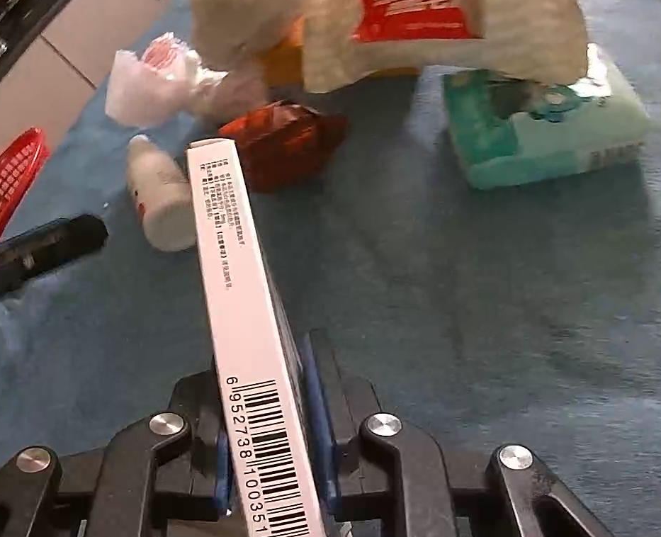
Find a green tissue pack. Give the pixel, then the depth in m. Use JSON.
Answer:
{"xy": [544, 127], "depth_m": 0.128}

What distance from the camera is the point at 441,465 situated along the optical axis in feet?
0.239

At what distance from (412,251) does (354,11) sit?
11.1 centimetres

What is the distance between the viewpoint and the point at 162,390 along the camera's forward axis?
0.169 m

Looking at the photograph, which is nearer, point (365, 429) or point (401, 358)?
point (365, 429)

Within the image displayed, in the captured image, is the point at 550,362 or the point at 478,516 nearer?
the point at 478,516

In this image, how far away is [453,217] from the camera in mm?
153

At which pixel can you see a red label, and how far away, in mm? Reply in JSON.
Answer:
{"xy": [416, 14], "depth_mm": 148}

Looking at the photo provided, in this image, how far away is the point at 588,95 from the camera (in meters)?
0.124

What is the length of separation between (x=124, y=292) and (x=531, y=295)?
187mm

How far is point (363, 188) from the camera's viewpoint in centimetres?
17.5

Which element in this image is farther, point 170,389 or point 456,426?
point 170,389

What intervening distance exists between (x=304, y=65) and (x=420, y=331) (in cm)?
12.9

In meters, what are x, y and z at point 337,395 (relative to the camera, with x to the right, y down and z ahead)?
(0.002, 0.028, 0.093)

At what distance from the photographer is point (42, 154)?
0.359m

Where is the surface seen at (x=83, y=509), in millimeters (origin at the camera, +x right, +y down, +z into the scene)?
(-43, 46, 62)

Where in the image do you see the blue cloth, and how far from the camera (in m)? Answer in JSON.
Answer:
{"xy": [594, 304], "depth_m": 0.118}

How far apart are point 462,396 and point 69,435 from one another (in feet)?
0.589

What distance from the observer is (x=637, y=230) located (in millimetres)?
120

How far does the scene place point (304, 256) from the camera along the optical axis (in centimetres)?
17.2
